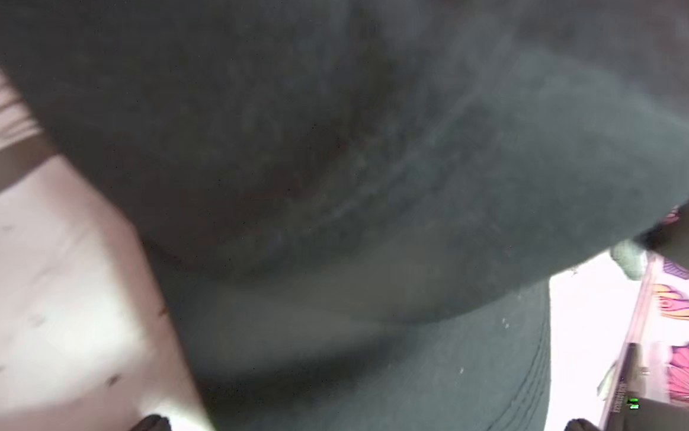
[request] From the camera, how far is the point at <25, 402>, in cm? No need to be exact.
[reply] 8 cm
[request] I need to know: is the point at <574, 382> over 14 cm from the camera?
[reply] yes
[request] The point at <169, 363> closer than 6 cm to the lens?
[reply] no
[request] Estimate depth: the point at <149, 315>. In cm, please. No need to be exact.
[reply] 10 cm
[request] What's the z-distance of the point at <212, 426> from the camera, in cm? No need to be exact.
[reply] 11 cm
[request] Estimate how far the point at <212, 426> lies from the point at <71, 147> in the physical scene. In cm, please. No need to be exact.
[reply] 7 cm
